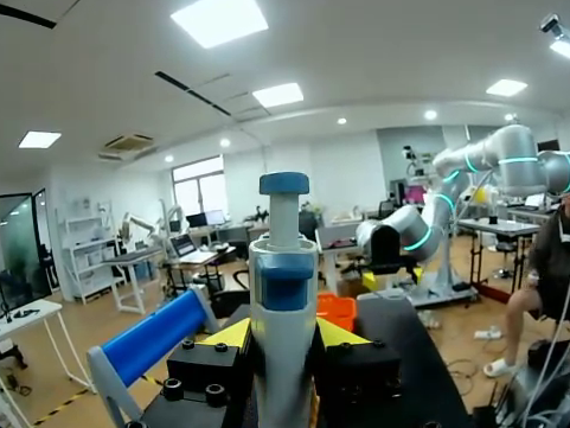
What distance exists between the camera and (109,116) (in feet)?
8.245

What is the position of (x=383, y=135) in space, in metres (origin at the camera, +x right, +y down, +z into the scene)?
(2.213, -1.783, 5.198)

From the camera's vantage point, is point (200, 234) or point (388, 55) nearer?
point (388, 55)

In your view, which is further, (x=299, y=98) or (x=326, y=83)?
(x=299, y=98)

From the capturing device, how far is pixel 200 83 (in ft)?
8.182

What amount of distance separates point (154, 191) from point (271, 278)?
6.753 metres

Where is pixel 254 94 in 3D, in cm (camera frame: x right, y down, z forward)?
(-39.6, -157.1, 301.9)

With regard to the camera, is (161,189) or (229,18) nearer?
(229,18)

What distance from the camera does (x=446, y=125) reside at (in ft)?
16.011

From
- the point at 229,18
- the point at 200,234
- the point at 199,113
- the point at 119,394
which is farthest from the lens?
the point at 200,234

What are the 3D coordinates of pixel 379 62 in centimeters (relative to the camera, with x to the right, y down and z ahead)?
(111.5, -180.4, 243.3)

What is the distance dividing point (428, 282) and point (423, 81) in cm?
275.9

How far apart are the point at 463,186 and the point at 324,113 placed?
3.590 m

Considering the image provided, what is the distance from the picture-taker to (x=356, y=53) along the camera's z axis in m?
2.259

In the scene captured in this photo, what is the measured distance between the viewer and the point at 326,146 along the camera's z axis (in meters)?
5.413

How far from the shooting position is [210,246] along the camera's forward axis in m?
2.701

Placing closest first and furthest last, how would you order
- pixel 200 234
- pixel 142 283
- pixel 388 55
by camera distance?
pixel 388 55, pixel 142 283, pixel 200 234

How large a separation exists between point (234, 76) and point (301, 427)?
298.7cm

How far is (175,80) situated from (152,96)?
439 mm

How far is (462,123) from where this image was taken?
4698mm

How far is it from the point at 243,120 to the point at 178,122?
112.7 cm

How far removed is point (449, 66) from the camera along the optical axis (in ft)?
7.570

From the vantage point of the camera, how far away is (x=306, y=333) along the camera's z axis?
0.251ft
